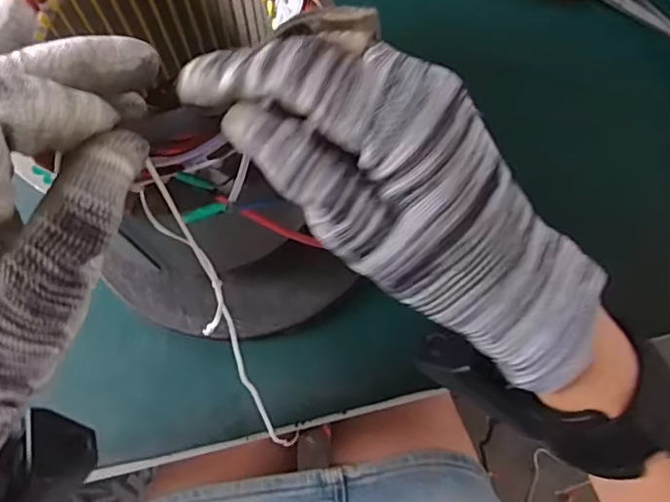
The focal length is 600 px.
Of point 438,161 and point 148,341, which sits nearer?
point 438,161

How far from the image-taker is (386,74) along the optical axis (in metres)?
0.181

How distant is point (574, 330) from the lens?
200 mm

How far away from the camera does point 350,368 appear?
0.365 meters

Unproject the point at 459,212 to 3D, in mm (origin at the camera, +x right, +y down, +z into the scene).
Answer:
(37, -12, 183)

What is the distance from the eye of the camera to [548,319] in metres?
0.201

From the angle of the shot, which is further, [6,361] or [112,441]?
[112,441]

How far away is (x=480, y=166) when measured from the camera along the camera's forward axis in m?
0.188

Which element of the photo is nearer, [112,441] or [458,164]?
[458,164]

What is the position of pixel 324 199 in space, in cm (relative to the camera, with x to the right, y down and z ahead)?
(-0.4, -1.7, 19.0)

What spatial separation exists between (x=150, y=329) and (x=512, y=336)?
22.8 cm

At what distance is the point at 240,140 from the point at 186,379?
0.691 feet

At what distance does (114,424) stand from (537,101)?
13.97 inches

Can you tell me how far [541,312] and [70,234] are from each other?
0.487ft

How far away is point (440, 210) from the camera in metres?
0.183

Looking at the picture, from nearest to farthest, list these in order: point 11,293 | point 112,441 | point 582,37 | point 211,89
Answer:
1. point 11,293
2. point 211,89
3. point 112,441
4. point 582,37

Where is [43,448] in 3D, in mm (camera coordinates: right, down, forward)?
(-115, 77, 236)

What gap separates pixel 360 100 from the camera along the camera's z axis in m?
0.176

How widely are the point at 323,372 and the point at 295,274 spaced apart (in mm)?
60

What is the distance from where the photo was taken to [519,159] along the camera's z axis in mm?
456

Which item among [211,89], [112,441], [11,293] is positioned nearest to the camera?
[11,293]

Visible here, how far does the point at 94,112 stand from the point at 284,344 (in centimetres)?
21.5

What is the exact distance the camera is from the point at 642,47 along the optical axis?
16.24 inches
